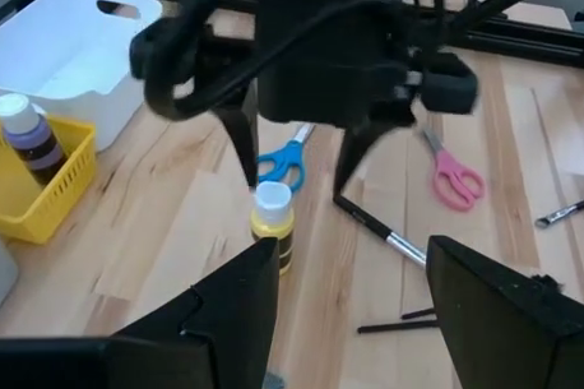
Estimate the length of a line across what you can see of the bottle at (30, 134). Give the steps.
Actual span: about 3.4 cm
Edge pixels: (13, 147), (47, 122)
Span in pixels = sqrt((47 - 13)^2 + (147 - 122)^2) = 42 px
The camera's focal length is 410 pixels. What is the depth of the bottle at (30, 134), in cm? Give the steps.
Distance = focal length * actual span / span in pixels = 410 * 3.4 / 42 = 33.2 cm
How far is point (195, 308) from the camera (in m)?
0.066
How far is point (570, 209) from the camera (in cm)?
43.6
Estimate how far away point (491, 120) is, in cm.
52.5
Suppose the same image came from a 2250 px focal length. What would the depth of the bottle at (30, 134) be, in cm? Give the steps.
Distance = focal length * actual span / span in pixels = 2250 * 3.4 / 42 = 182.1 cm
